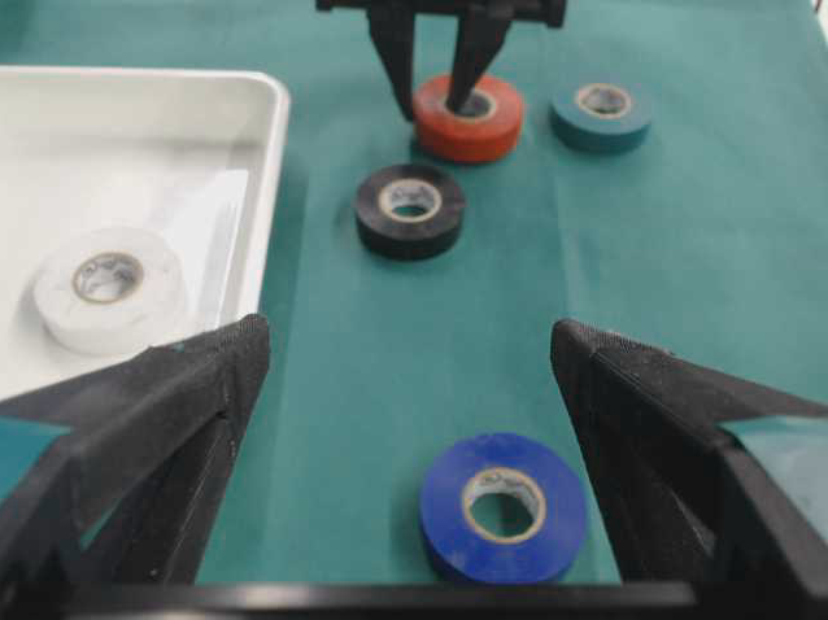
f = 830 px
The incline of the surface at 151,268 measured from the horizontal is 5 degrees.
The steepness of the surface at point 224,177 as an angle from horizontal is 1 degree.
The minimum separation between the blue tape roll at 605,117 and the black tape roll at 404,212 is 99 mm.
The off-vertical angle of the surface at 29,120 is 22 degrees.
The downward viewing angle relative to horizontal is 51 degrees.
